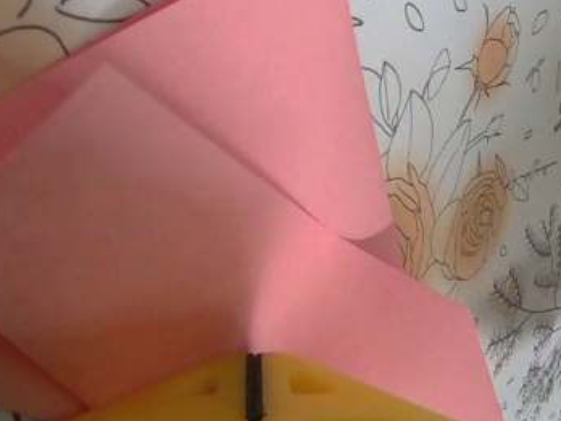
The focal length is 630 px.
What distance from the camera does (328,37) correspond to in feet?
0.29

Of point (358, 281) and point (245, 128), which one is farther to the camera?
point (358, 281)

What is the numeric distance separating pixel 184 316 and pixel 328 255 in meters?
0.03

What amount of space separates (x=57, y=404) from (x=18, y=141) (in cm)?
3.2

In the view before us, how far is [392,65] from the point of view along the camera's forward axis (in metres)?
0.11

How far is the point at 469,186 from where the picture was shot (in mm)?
141

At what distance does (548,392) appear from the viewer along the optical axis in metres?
0.23

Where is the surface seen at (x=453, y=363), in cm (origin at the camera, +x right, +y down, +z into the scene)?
(3.3, 2.9, 12.5)

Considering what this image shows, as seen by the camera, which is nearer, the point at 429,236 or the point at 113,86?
the point at 113,86

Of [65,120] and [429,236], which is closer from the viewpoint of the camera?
[65,120]

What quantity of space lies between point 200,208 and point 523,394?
0.17 m

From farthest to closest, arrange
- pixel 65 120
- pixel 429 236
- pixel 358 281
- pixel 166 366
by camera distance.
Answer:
pixel 429 236 → pixel 358 281 → pixel 166 366 → pixel 65 120

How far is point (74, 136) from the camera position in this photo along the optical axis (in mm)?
64

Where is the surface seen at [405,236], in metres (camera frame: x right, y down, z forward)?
(0.024, 0.005, 0.125)

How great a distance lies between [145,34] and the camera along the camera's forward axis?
0.07 m

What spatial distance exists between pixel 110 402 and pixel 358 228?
50 millimetres

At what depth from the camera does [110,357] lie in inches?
2.99

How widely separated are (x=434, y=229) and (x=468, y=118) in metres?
0.02

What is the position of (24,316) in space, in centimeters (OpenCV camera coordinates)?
(-2.7, 1.1, 6.6)

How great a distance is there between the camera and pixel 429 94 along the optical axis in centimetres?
11.8

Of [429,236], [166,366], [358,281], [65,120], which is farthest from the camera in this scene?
[429,236]

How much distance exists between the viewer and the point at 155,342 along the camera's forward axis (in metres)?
0.08

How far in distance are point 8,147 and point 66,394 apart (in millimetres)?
31
